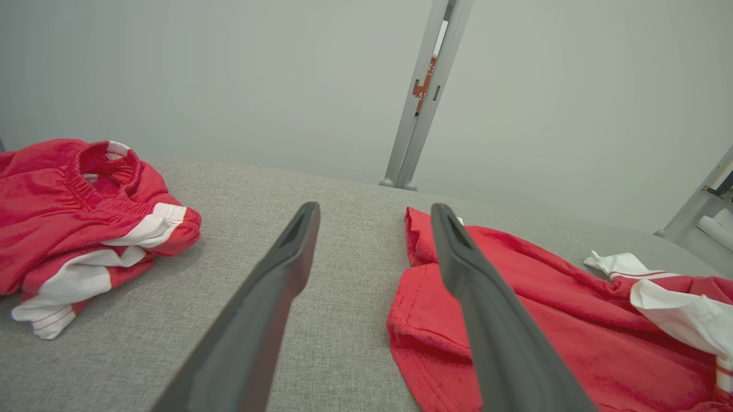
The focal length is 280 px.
Question: Which object lies further away from the lens, the surface at (410, 242) or the surface at (387, 364)?
[A] the surface at (387, 364)
[B] the surface at (410, 242)
Answer: [B]

Question: Which object lies further away from the lens, the surface at (78, 286) or the surface at (495, 23)?
[A] the surface at (78, 286)
[B] the surface at (495, 23)
Answer: [B]

Question: Which object lies further away from the lens, the surface at (649, 96) or the surface at (362, 211)?
[A] the surface at (362, 211)
[B] the surface at (649, 96)
Answer: [B]

Question: What is the distance between the camera and the surface at (393, 64)?
[A] 93.6 cm
[B] 61.5 cm
Answer: [B]

Question: Roughly how far is the surface at (649, 96) from the surface at (495, 23) in the actual scene?
[A] 71.0 cm
[B] 46.2 cm
Answer: [B]

Question: If you measured straight from the surface at (393, 64) to the surface at (78, 286) with a ruler, what would you get?
[A] 61.7 cm
[B] 39.0 cm
[C] 97.6 cm
[D] 24.6 cm
Answer: [A]

Question: Next, the distance between the surface at (387, 364) and the surface at (362, 211).
[A] 18.7 cm
[B] 12.6 cm
Answer: [A]

